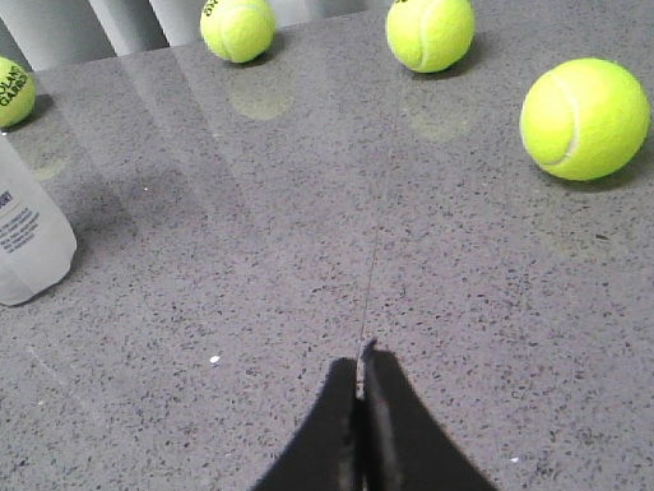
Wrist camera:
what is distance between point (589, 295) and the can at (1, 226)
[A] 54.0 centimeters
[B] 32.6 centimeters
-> [B]
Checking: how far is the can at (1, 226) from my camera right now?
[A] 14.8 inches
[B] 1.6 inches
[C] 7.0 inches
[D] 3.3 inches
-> [A]
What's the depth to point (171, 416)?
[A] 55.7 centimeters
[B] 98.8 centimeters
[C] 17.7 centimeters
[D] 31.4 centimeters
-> [D]
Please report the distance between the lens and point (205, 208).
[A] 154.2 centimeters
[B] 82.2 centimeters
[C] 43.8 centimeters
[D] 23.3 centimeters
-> [C]
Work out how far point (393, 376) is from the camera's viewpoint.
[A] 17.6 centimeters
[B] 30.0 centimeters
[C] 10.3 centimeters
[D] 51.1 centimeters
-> [C]
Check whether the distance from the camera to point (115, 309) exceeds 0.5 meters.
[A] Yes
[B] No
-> [B]
